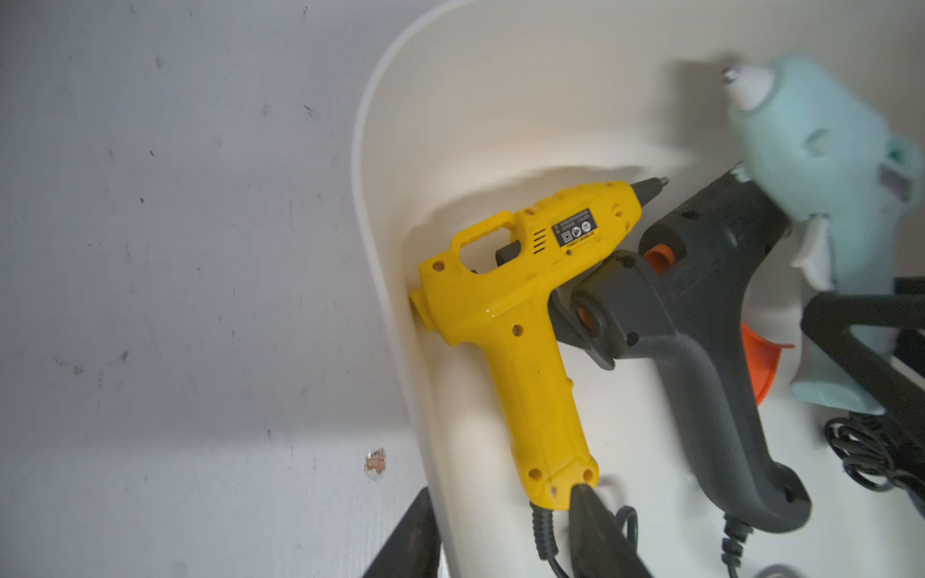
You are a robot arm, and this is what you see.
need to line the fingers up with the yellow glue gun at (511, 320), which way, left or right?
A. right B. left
A

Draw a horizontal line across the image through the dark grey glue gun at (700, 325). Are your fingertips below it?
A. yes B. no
A

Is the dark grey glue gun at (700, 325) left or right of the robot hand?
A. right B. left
A

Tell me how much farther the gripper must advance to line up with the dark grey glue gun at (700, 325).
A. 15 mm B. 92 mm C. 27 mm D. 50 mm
D

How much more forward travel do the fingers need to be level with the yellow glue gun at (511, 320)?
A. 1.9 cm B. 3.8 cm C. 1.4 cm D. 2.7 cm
B

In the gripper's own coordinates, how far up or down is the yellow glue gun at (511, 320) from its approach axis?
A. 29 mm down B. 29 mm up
B

